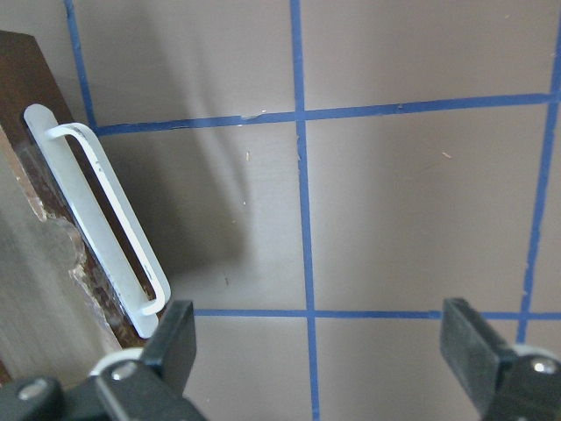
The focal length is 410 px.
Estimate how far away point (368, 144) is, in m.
0.419
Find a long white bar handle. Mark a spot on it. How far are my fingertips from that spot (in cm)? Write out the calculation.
Where the fingertips would meet: pixel (317, 308), depth ≈ 15.9 cm
Long white bar handle: pixel (49, 135), depth ≈ 30.1 cm
Forward = object depth − fingertip depth = 30.1 − 15.9 = 14.2 cm
Right of the fingertips ≈ -18.7 cm
Down from the fingertips ≈ -9.3 cm
Distance = √(forward² + right² + down²) = √(14.2² + (-18.7)² + (-9.3)²) = 25.3 cm
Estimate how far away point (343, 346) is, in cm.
50.2
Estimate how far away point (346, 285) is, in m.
0.475
